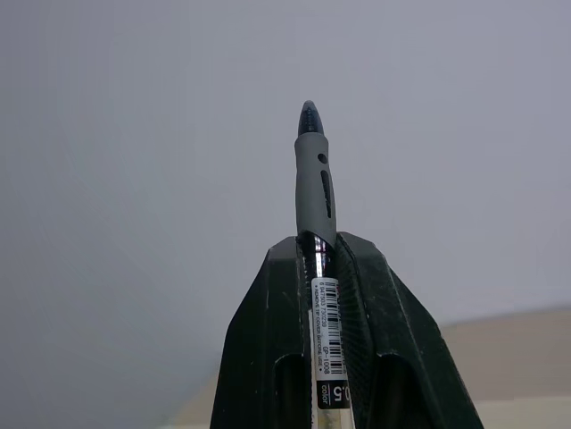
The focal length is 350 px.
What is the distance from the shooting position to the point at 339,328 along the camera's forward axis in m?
0.08

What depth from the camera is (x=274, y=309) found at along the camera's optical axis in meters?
0.07

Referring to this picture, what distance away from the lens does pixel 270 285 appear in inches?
2.84

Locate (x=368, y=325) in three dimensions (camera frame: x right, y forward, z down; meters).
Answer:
(0.015, 0.063, 0.019)

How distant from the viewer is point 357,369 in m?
0.07

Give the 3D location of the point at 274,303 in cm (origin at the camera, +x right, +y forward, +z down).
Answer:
(-0.2, 6.7, 1.6)

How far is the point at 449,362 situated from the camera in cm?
5.9

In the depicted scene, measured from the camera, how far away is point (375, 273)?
74 millimetres

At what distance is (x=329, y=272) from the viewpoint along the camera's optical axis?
0.09m

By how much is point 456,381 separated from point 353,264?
0.03m

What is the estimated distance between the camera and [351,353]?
0.230 ft

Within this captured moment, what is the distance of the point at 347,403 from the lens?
77 mm

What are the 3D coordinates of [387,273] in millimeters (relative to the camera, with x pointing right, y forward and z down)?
(22, 74, 12)
